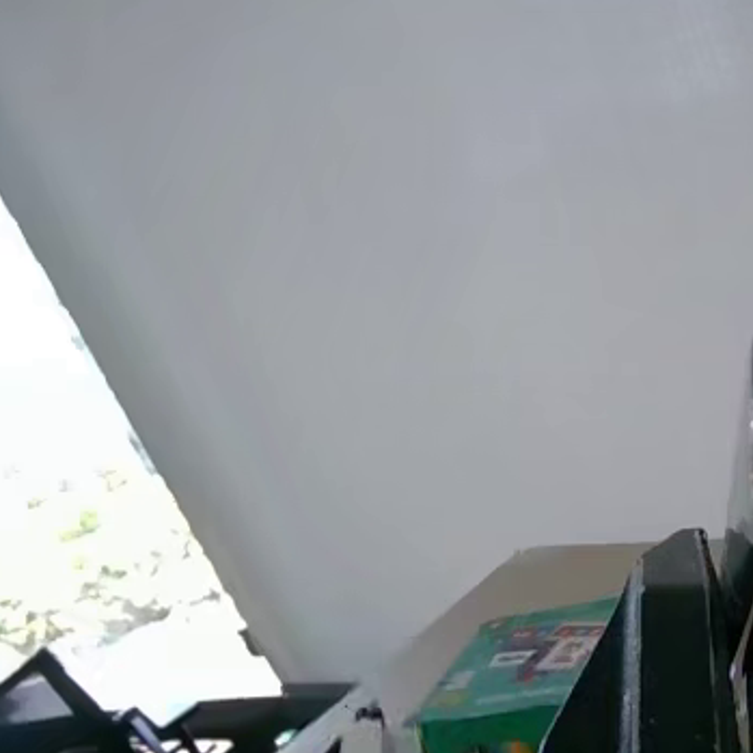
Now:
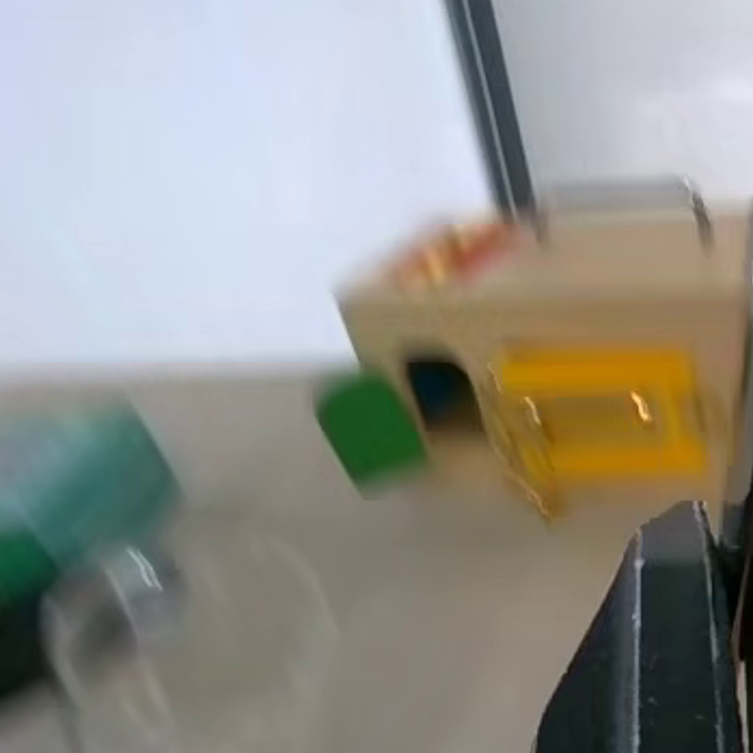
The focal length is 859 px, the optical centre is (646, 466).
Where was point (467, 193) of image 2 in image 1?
out of view
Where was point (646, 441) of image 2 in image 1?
out of view
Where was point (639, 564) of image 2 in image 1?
on the gripper
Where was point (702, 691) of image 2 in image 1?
on the gripper
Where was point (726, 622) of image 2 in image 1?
on the gripper
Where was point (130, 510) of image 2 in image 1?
hidden
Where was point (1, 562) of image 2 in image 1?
hidden
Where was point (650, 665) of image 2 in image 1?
on the gripper
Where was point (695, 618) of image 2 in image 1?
on the gripper
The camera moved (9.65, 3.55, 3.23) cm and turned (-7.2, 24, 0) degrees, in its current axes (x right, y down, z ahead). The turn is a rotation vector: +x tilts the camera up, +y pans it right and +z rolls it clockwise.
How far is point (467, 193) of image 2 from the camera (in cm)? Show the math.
Match in image 1: out of view, so can't triangulate
Estimated depth ≈ 81.8 cm
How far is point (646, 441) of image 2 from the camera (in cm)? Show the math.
Match in image 1: out of view, so can't triangulate
Estimated depth ≈ 45.3 cm
